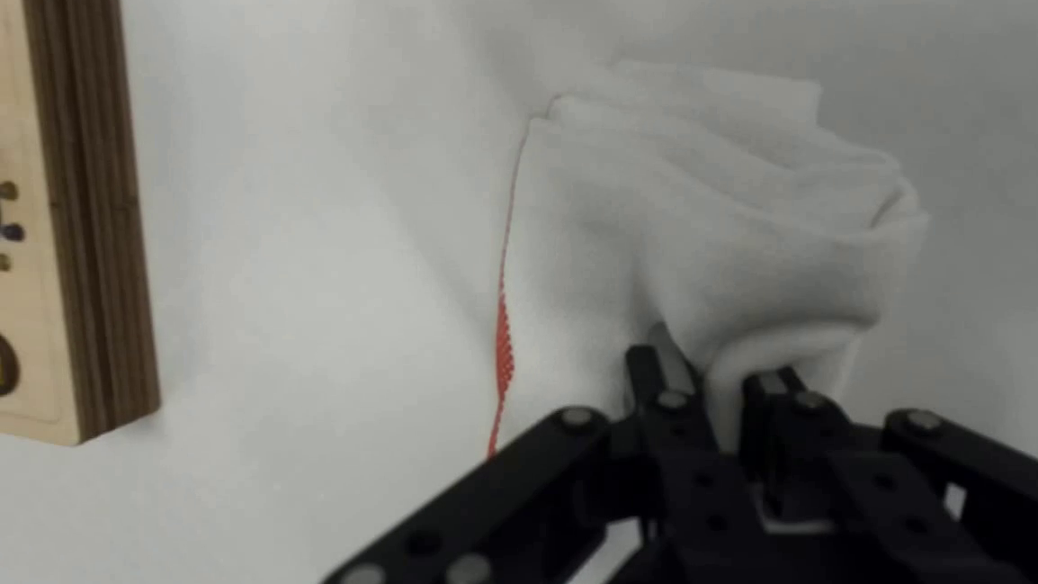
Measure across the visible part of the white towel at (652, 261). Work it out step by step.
Real span ≈ 9.8 cm
Opposite edges: (505, 250), (901, 280)
Span in the image = √((901 - 505)² + (280 - 250)²) = 397 px
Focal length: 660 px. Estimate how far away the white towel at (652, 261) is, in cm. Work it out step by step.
Depth = focal length × real span / span in the image = 660 × 9.8 / 397 = 16.3 cm
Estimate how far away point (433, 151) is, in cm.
19.3
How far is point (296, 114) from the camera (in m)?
0.20
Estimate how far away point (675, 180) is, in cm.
16.3
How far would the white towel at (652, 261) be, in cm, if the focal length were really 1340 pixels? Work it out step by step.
Depth = focal length × real span / span in the image = 1340 × 9.8 / 397 = 33.1 cm
